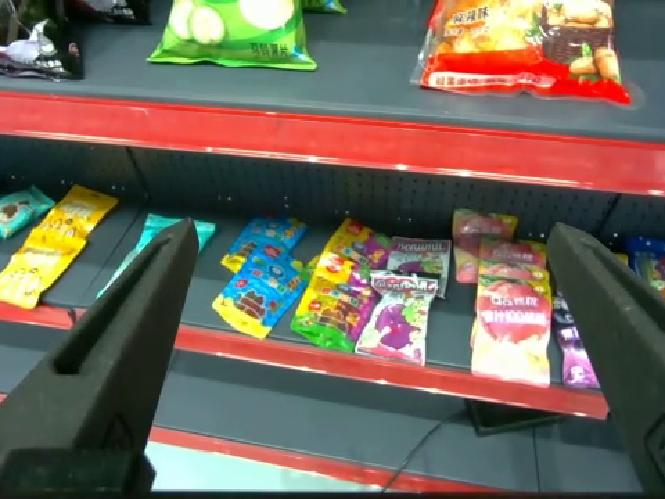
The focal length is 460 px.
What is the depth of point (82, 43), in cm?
50.6
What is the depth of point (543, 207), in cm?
79.1
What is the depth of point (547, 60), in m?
0.386
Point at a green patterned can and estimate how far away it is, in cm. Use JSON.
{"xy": [223, 32], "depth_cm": 43.0}
